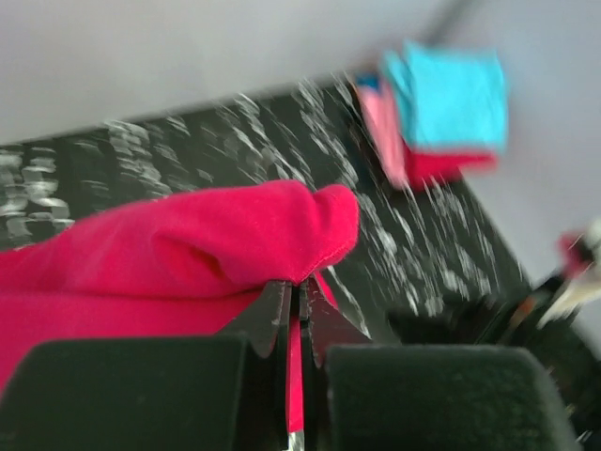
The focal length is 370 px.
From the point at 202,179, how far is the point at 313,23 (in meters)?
0.312

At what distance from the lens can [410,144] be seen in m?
0.648

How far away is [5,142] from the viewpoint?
509 mm

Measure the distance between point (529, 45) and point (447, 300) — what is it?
1.557 feet

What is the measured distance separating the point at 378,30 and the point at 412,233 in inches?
15.49

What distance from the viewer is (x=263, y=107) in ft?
2.248

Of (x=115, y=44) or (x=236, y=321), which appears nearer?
(x=236, y=321)

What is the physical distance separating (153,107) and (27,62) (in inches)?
7.36

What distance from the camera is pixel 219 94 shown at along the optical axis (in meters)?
0.643

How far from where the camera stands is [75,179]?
1.718 ft

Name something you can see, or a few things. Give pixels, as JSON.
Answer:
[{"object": "cloth", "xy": [197, 244]}]

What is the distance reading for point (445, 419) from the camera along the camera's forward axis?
30mm

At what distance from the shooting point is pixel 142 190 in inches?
21.63

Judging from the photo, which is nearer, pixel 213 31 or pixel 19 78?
pixel 19 78

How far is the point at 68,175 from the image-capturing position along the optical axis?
1.714 feet

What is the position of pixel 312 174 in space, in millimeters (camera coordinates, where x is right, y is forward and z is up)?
(19, 664, 99)

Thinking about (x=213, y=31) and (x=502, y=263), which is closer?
(x=213, y=31)

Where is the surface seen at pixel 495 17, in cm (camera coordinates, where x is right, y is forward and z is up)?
(36.1, 67.5, 39.4)
